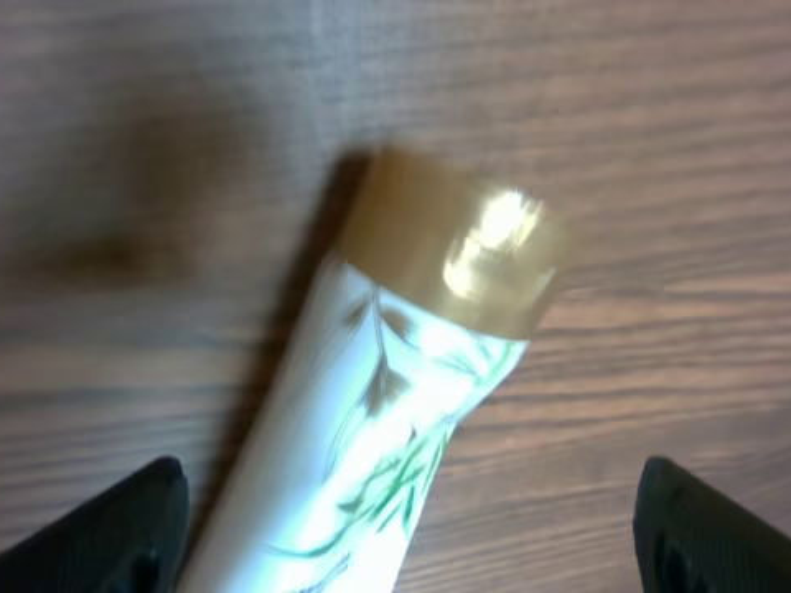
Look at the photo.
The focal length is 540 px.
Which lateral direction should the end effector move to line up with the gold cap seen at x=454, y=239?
Right
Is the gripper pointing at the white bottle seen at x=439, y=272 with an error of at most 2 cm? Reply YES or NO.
NO
